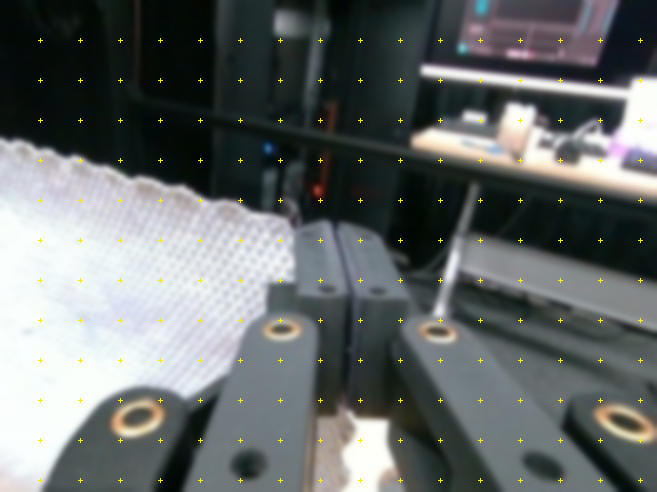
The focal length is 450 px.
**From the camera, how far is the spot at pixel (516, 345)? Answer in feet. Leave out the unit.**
5.4

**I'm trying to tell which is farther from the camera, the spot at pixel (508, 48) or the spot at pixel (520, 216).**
spot at pixel (520, 216)

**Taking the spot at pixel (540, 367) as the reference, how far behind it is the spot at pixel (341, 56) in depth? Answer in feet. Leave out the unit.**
1.0

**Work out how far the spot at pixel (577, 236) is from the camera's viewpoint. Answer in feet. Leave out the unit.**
5.7

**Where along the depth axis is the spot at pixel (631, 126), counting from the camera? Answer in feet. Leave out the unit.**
3.9

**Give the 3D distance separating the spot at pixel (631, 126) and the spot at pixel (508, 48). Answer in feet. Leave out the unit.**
1.3

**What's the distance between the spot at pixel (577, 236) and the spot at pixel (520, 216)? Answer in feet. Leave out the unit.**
0.7

